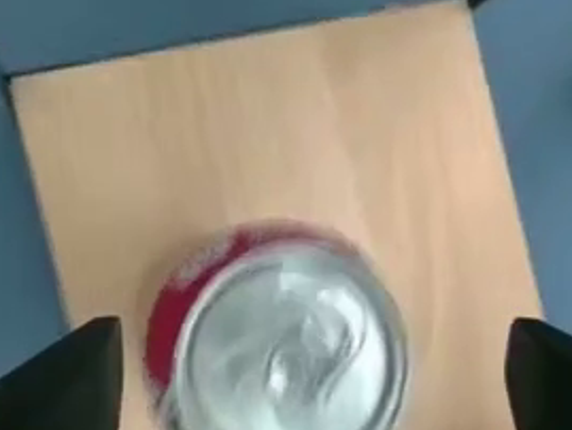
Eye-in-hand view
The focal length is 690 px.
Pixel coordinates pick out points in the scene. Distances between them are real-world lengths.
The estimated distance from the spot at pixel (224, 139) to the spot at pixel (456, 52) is 11.1 centimetres.
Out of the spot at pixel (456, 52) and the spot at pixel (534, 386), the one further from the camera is the spot at pixel (456, 52).
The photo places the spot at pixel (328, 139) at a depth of 28.5 centimetres.
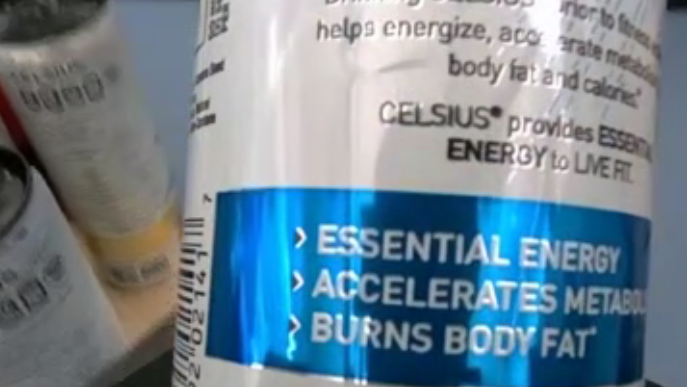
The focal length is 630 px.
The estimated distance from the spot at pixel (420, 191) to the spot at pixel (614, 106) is 2.5 centimetres.
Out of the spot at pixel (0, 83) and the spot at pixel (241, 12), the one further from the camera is the spot at pixel (0, 83).
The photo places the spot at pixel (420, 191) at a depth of 6.3 centimetres.
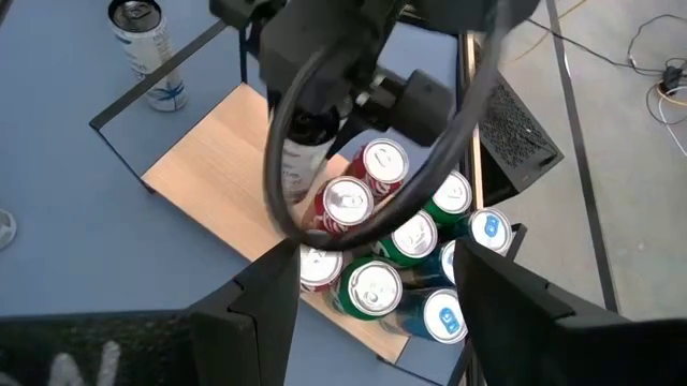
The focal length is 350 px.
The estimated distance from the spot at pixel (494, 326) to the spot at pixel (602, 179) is 226.6 centimetres.
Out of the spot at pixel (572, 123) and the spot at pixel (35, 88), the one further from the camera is the spot at pixel (572, 123).
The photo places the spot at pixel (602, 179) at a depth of 189.2 centimetres.
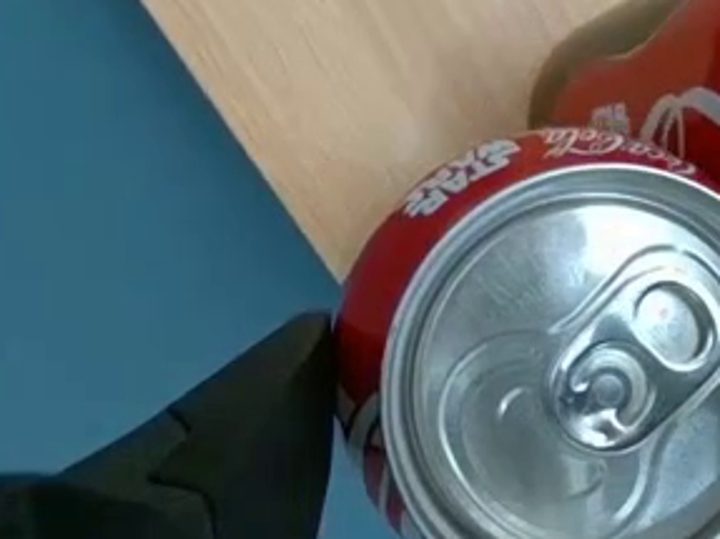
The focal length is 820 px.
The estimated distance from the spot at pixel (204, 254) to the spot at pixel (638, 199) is 17.4 centimetres.
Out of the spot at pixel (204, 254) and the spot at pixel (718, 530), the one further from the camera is the spot at pixel (204, 254).
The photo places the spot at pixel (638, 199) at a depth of 9.0 centimetres.
